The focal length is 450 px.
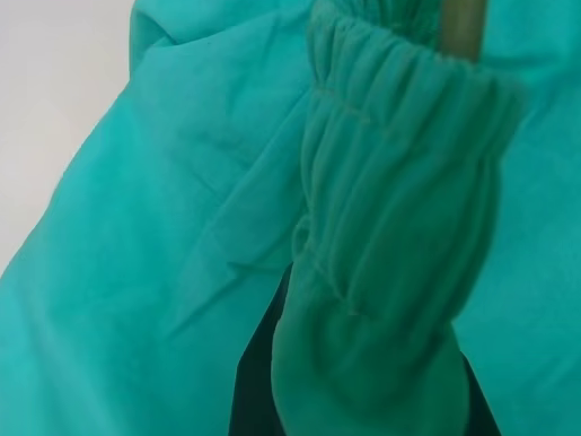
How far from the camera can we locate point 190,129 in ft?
0.424

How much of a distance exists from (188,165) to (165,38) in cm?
4.6

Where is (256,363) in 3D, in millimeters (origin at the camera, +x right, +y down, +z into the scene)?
(-5, 20, 60)

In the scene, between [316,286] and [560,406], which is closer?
[316,286]

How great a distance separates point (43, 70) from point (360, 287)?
218 millimetres

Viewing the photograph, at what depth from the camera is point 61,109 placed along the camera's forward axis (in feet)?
0.677

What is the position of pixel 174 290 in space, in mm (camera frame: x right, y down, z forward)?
(-32, 20, 124)

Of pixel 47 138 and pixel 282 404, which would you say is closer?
pixel 282 404

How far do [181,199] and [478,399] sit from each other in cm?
9.5

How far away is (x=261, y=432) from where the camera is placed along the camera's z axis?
2.24 inches

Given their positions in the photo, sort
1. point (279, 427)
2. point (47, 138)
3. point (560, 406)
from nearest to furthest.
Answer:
point (279, 427), point (560, 406), point (47, 138)

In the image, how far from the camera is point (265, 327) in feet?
0.203

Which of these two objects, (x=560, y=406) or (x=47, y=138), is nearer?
(x=560, y=406)

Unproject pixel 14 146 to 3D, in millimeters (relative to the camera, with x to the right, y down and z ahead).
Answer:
(-130, -34, 210)

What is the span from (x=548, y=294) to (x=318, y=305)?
3.64 inches

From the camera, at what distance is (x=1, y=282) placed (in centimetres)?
14.6

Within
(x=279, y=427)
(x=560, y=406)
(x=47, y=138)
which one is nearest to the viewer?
(x=279, y=427)

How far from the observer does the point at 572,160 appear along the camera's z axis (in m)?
0.123

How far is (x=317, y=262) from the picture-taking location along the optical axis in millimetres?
64

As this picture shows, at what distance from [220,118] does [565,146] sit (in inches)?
3.85

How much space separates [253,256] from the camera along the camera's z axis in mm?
115

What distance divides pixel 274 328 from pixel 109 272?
8.7 centimetres

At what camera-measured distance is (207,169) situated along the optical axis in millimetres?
127
